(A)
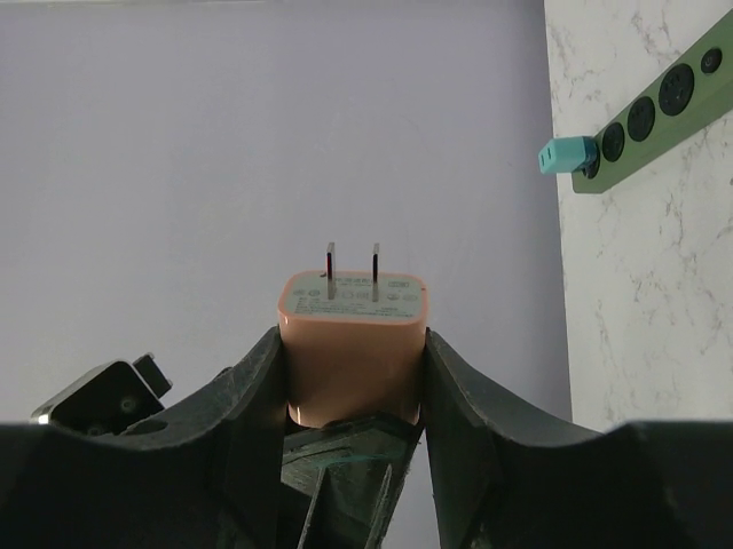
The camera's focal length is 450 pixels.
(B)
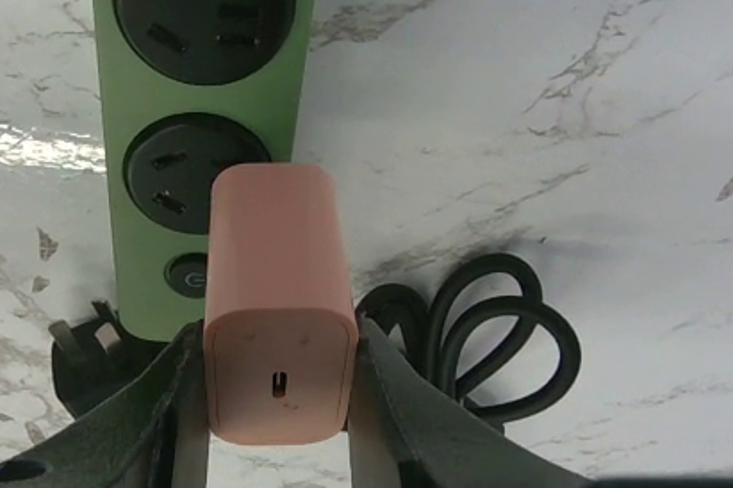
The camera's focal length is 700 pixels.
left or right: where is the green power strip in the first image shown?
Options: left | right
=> right
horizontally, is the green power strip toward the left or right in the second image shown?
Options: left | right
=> left
